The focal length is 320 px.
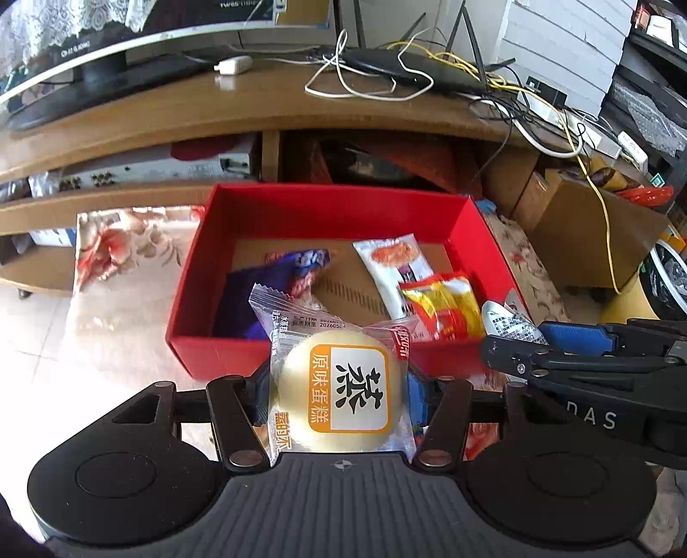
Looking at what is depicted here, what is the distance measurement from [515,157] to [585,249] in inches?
8.64

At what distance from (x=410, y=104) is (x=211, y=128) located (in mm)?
244

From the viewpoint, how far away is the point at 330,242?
356 mm

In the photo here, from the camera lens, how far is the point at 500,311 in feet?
0.545

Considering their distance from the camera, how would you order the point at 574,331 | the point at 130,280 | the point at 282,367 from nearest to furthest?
the point at 282,367, the point at 574,331, the point at 130,280

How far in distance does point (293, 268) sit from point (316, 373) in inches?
6.95

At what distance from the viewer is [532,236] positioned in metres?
0.455

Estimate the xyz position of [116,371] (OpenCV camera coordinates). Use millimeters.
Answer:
(-204, 73, 229)

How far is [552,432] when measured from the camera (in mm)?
60

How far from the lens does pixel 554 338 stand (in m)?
0.170

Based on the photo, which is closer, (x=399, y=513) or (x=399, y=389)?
(x=399, y=513)

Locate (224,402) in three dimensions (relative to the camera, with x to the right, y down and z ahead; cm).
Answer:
(-3.4, 3.3, 8.4)

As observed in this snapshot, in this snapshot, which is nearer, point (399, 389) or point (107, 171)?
point (399, 389)

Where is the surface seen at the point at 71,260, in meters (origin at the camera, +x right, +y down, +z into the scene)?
(-0.531, -0.056, 0.459)

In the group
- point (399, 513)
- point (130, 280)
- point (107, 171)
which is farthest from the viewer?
point (107, 171)

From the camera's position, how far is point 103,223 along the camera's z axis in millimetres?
328

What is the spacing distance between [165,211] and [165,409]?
1.105ft

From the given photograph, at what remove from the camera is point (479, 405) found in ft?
0.292

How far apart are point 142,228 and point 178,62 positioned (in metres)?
0.337

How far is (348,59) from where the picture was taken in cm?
42.1

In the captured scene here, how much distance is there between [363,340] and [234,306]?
0.187m

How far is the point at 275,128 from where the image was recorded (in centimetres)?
29.8

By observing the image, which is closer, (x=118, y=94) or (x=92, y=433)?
(x=92, y=433)
